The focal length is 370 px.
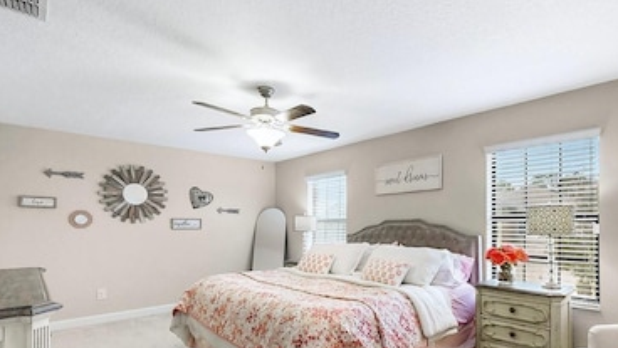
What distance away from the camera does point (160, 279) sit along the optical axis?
18.8 feet

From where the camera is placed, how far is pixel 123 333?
4624mm

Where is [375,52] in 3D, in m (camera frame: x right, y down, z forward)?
(0.51, -0.83, 2.68)

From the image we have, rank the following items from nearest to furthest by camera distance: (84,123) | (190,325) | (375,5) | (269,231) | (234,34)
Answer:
(375,5) < (234,34) < (190,325) < (84,123) < (269,231)

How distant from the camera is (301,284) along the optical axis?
3.33 m

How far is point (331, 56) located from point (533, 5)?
1316mm

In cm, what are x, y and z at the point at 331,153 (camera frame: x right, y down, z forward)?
(43, -27, 570)

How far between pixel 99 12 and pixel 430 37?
6.37 ft

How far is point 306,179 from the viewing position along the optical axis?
6.16m

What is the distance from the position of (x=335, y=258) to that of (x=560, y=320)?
2.27m

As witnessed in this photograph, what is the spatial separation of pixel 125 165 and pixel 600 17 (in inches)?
218

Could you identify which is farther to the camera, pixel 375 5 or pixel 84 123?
pixel 84 123

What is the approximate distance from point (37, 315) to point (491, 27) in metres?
2.58

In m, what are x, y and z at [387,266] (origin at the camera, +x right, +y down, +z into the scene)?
(0.77, 0.89, 3.35)

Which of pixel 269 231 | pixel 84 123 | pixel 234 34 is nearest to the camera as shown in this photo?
pixel 234 34

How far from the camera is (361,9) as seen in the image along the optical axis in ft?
7.15

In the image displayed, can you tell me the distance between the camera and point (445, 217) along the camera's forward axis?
12.9 feet

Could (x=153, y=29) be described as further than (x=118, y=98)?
No

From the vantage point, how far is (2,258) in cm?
487

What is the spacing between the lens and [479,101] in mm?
3440

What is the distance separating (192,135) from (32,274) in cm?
300

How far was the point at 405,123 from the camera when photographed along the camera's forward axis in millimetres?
4295

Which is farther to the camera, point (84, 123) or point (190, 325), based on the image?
point (84, 123)
